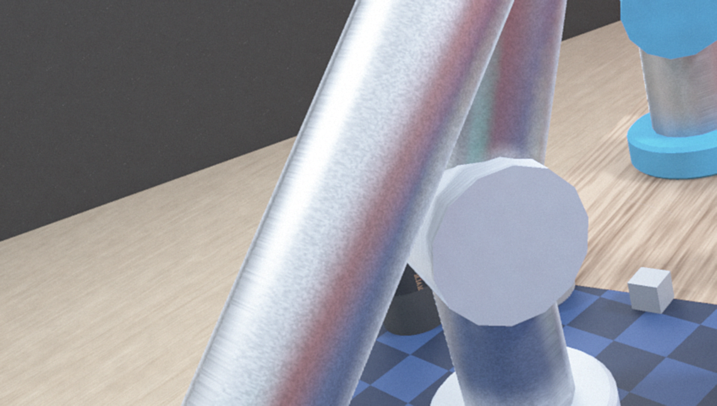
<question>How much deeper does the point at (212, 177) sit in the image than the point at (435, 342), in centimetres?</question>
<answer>345.8</answer>
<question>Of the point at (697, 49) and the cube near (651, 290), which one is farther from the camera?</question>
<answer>point at (697, 49)</answer>
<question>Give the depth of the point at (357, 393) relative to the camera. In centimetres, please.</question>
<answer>71.2</answer>
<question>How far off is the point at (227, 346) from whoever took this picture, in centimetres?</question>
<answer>40.9</answer>
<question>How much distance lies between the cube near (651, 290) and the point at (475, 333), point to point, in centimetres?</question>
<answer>21.4</answer>
